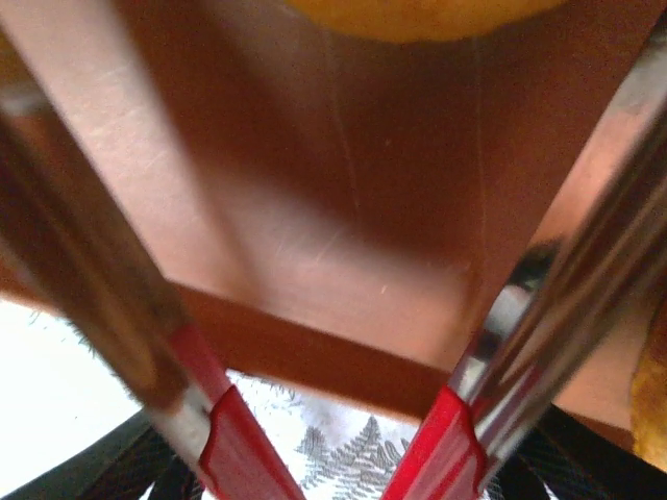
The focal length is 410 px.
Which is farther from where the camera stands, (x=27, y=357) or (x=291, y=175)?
(x=27, y=357)

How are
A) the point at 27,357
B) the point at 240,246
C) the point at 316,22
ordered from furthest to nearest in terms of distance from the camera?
the point at 27,357 → the point at 240,246 → the point at 316,22

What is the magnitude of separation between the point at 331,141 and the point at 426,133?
1.6 centimetres

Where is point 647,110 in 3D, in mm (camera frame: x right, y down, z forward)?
(48, -22, 61)

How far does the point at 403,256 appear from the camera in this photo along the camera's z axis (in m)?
0.083

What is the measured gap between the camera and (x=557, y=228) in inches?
2.85

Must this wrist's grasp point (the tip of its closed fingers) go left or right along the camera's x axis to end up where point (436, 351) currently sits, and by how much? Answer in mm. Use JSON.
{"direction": "right", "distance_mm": 23}

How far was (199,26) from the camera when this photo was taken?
6.0 centimetres

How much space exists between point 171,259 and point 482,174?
0.209ft

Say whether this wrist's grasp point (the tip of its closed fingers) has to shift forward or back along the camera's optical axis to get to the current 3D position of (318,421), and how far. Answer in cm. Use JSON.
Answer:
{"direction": "forward", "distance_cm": 2.6}

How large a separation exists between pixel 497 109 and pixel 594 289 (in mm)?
33

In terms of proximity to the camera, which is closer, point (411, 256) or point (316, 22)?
point (316, 22)

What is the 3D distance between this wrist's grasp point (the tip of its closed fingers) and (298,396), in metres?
0.025

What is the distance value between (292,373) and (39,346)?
2.71 inches

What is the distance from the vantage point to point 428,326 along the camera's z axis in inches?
3.72

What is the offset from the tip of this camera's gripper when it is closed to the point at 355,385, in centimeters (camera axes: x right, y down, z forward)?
(0.3, -0.1, 0.0)

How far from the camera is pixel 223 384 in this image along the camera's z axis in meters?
0.072

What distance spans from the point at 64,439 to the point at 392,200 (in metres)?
0.131

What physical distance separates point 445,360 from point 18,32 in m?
0.105

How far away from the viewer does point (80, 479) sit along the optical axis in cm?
5.3

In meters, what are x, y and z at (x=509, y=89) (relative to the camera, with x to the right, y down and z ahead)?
(0.028, -0.026, 0.064)

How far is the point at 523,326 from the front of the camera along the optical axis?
70 mm

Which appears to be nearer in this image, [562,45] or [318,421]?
[562,45]

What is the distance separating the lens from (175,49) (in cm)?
6.2

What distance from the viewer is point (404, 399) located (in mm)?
99

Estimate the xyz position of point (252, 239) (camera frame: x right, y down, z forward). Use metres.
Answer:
(-0.016, -0.003, 0.081)

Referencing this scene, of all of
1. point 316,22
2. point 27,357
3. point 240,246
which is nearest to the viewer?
point 316,22
